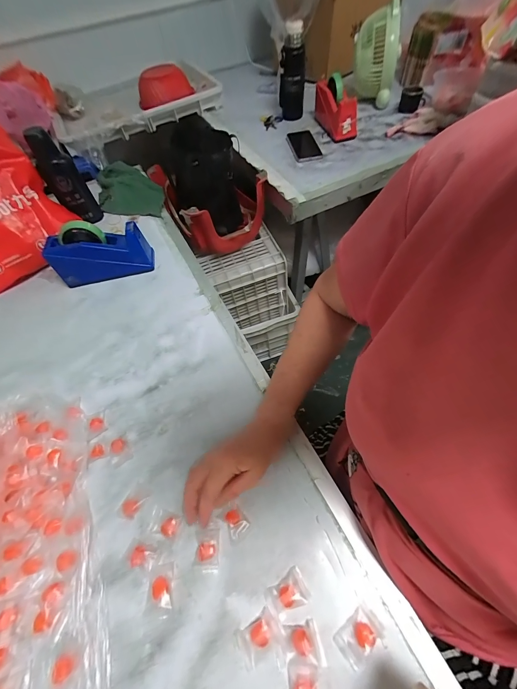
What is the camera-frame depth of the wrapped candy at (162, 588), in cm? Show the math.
Edges: (166, 562), (164, 613)
Physical size across the view ≈ 6.3 cm
Size in pixels = sqrt((166 - 164)^2 + (613 - 562)^2) = 51 px
Focal length ≈ 290 px
Distance from the camera = focal length * physical size / size in pixels = 290 * 6.3 / 51 = 35.8 cm
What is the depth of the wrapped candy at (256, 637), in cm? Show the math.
Edges: (263, 606), (263, 661)
Physical size across the view ≈ 6.1 cm
Size in pixels = 661 - 606 = 55 px
Distance from the camera = focal length * physical size / size in pixels = 290 * 6.1 / 55 = 32.2 cm
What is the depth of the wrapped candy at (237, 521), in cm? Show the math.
Edges: (229, 505), (242, 535)
Physical size across the view ≈ 4.5 cm
Size in pixels = sqrt((242 - 229)^2 + (535 - 505)^2) = 33 px
Distance from the camera = focal length * physical size / size in pixels = 290 * 4.5 / 33 = 39.5 cm
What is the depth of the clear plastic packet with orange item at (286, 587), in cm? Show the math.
Edges: (289, 568), (305, 603)
Physical size across the view ≈ 4.6 cm
Size in pixels = sqrt((305 - 289)^2 + (603 - 568)^2) = 38 px
Distance from the camera = focal length * physical size / size in pixels = 290 * 4.6 / 38 = 35.1 cm
